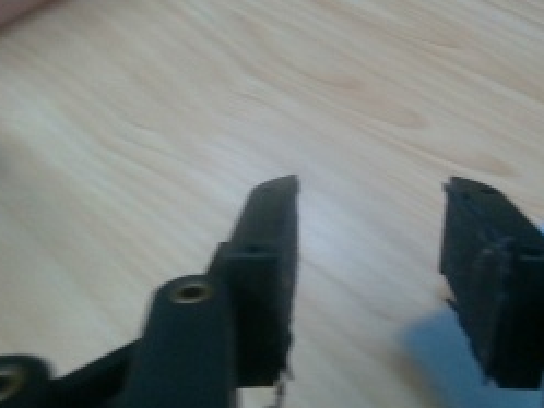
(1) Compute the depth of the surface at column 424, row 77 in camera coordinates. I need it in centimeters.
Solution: about 25.4 cm
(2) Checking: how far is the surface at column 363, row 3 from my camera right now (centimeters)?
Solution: about 29.5 cm
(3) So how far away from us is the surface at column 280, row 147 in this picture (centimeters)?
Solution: about 23.9 cm
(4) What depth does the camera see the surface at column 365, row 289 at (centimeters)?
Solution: about 19.3 cm
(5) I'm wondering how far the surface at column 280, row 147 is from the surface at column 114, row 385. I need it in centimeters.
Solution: about 18.1 cm
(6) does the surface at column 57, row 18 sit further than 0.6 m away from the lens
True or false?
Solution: false
